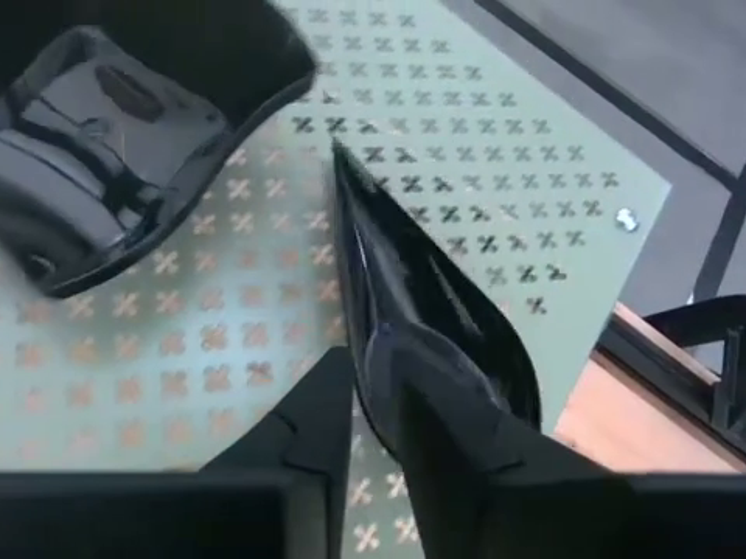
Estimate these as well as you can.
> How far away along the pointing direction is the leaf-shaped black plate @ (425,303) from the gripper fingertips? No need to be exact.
Approx. 2 centimetres.
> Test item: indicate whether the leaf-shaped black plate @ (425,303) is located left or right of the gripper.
Right.
